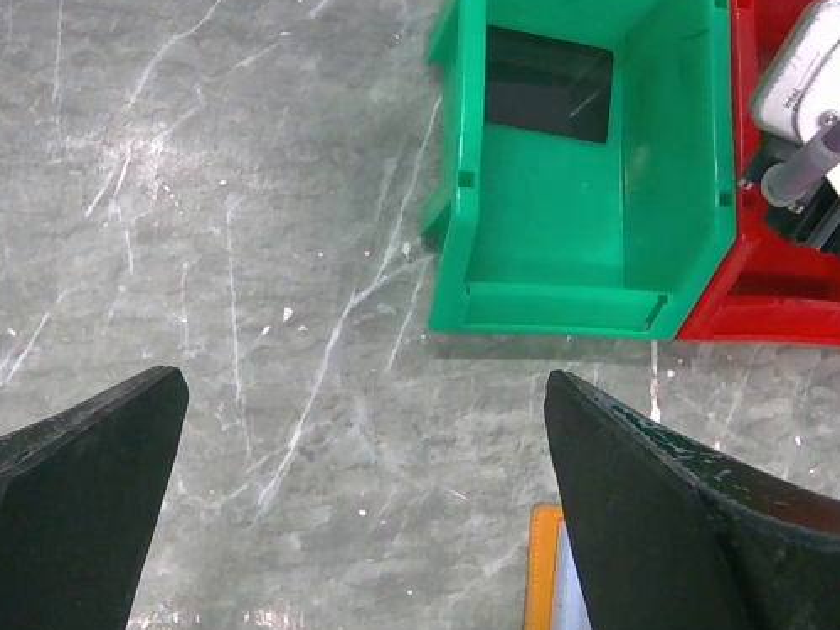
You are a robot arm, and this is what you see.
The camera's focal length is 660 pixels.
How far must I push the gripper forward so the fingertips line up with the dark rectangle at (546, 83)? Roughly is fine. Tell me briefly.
To be level with the dark rectangle at (546, 83), the gripper must still advance 24 cm.
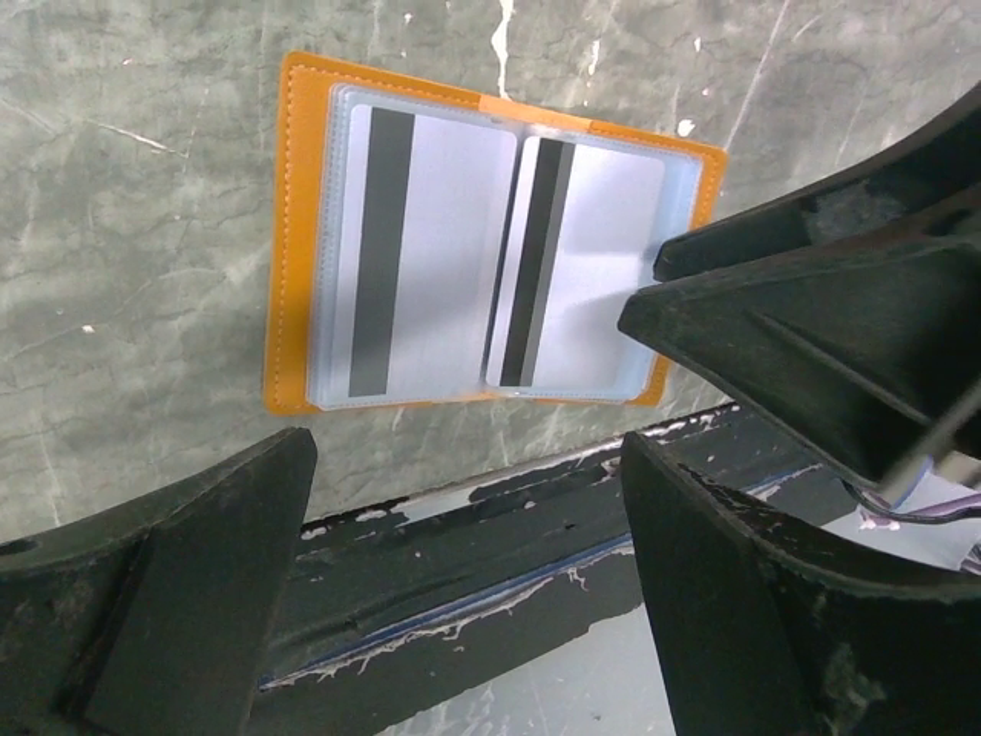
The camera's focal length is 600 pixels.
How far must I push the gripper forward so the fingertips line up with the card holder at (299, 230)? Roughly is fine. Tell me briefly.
To be level with the card holder at (299, 230), the gripper must still advance 6 cm.
